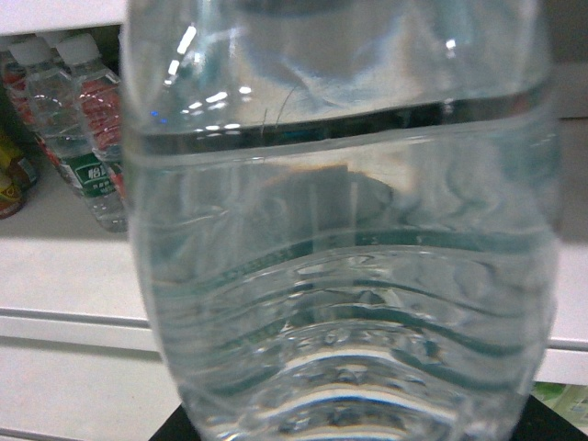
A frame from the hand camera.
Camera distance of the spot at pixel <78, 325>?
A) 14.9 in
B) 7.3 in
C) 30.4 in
A

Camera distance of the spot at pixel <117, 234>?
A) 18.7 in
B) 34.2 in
A

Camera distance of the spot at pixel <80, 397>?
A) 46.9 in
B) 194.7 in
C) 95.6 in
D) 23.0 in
D

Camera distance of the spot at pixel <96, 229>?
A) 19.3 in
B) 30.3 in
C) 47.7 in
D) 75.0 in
A

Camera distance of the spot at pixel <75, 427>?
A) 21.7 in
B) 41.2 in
A

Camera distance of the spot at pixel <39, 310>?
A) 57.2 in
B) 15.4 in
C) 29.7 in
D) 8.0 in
B

